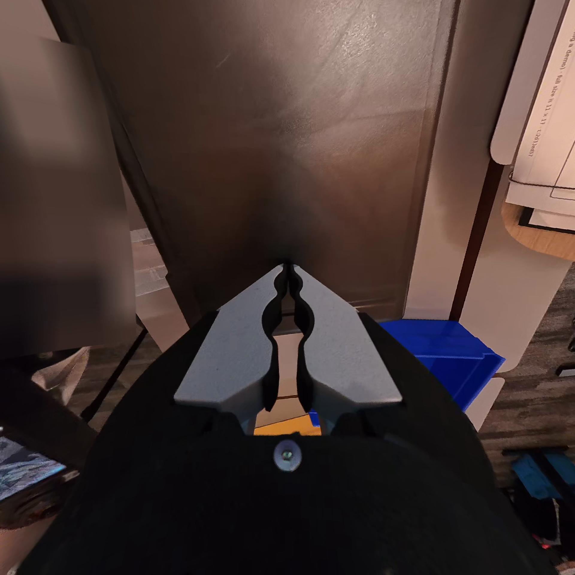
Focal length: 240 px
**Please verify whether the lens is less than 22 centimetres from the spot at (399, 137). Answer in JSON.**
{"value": true}

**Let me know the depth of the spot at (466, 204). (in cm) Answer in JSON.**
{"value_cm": 34.4}

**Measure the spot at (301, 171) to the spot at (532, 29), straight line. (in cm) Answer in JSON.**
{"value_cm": 33.6}

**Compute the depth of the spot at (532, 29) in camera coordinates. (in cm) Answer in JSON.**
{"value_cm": 24.4}

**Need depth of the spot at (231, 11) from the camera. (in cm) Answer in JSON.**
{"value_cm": 9.3}

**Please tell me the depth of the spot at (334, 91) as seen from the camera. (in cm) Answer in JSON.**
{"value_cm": 10.7}

